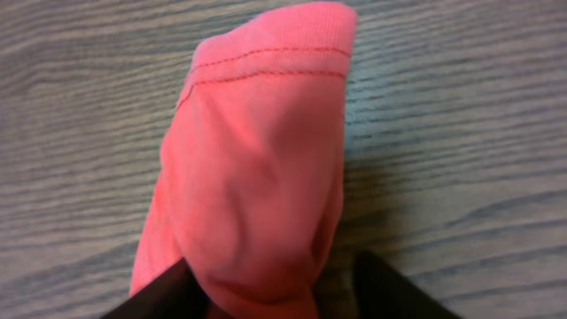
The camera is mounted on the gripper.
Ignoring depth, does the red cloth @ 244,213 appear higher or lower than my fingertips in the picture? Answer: Higher.
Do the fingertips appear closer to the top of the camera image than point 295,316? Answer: Yes.
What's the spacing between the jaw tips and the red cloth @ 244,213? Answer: Around 25 millimeters.
